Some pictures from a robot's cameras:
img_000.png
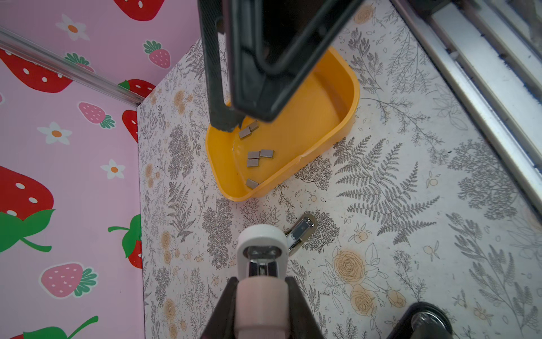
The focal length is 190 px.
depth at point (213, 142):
36cm
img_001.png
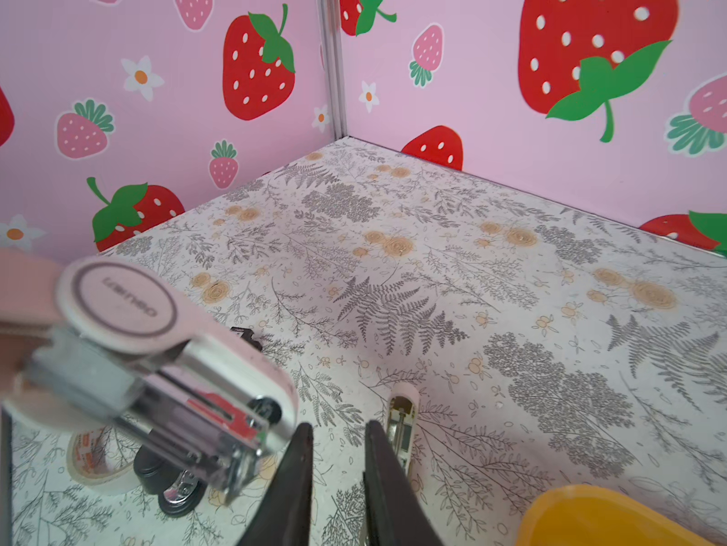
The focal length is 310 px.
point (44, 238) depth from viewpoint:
47cm
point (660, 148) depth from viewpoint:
43cm
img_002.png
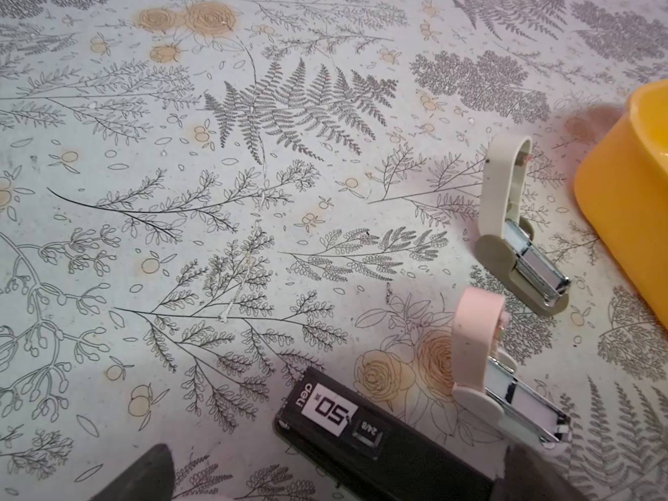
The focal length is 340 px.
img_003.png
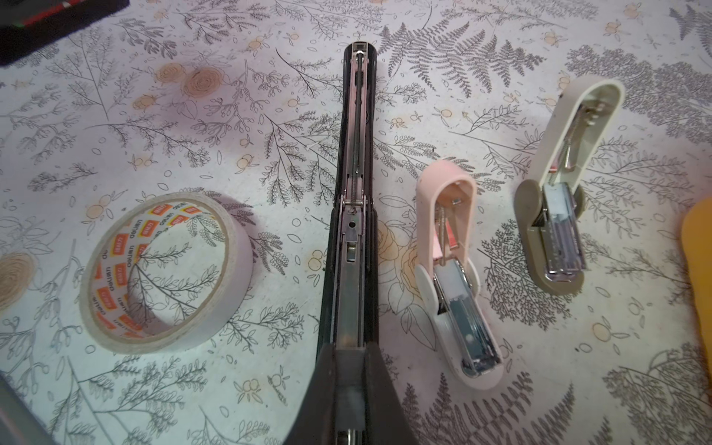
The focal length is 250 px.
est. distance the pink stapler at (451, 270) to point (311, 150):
14cm
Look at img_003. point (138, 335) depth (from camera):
14cm
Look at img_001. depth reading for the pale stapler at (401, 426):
23cm
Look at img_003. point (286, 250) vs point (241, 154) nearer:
point (286, 250)
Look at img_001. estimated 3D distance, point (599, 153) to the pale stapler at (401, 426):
48cm
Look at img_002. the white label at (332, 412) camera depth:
13cm
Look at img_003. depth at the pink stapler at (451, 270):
14cm
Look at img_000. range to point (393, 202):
24cm
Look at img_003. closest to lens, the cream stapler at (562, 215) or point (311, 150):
the cream stapler at (562, 215)
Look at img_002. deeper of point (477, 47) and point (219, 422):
point (477, 47)
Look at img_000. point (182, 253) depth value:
44cm
